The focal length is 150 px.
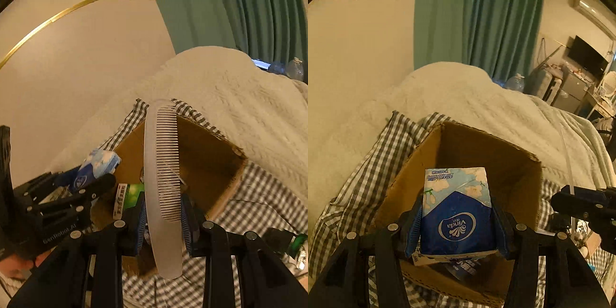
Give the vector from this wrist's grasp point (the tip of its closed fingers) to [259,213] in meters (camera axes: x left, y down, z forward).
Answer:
(-0.220, 0.088, 0.103)

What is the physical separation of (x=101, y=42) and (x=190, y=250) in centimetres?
61.6

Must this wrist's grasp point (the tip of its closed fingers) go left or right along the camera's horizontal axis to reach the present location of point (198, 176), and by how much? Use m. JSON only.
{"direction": "right", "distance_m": 0.088}

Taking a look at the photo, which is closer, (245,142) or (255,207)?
(255,207)

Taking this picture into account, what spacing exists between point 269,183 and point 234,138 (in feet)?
0.479

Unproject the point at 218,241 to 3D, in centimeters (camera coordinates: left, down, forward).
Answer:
(-3.3, 4.5, 6.0)

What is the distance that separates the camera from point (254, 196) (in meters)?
0.255

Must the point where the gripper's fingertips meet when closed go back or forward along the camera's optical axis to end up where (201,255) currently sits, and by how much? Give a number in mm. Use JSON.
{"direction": "back", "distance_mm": 65}

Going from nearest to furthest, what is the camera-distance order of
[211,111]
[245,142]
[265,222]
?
[265,222]
[245,142]
[211,111]

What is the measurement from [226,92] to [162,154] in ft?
1.334

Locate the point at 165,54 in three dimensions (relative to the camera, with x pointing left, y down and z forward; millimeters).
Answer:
(-49, -476, 578)

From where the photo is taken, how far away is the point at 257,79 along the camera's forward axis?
36.6 cm

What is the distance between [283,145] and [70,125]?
0.699 m

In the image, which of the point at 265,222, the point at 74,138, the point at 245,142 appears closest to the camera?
the point at 265,222

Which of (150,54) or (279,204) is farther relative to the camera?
(150,54)

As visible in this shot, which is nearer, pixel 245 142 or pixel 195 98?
pixel 245 142

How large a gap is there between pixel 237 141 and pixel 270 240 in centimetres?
25.2

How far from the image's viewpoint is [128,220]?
0.083 meters

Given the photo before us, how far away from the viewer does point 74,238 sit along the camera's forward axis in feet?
0.206

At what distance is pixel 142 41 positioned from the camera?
0.484m

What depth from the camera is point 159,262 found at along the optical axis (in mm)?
102

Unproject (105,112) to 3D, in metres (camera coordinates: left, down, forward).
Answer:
(0.176, -0.152, 0.491)

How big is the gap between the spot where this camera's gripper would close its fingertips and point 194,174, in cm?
19.3

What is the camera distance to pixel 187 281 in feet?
0.692

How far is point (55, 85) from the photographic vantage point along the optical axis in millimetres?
385

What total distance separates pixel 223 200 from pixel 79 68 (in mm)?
578

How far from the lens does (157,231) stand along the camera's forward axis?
10.3 centimetres
